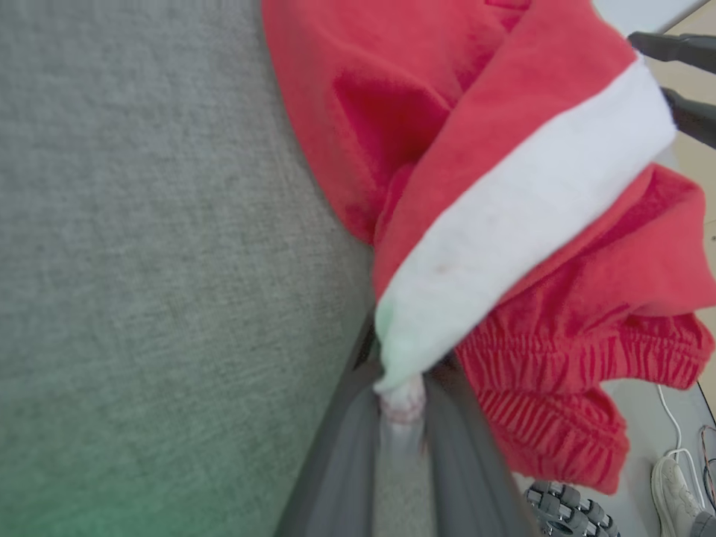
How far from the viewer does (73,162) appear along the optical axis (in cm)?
7.4

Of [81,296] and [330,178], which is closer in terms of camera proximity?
[81,296]

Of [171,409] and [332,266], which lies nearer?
[171,409]

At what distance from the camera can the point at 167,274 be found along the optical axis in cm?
7.9

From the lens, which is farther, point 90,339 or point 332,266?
point 332,266

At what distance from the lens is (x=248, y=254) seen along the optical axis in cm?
8.9

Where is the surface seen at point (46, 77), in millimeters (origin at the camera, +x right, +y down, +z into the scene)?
(-62, -38, 75)

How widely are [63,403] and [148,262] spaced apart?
2.8cm

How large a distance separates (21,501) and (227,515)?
34mm

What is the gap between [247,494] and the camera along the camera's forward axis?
7.8 cm

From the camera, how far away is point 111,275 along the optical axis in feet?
0.242

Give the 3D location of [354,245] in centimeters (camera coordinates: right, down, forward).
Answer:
(-0.1, -0.6, 10.6)

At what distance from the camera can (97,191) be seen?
75 millimetres

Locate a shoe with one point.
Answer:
[673,485]

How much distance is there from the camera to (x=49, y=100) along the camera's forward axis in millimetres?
74

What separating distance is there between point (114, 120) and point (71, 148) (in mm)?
10

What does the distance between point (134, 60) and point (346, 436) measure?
0.304 feet

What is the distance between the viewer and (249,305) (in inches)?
3.41
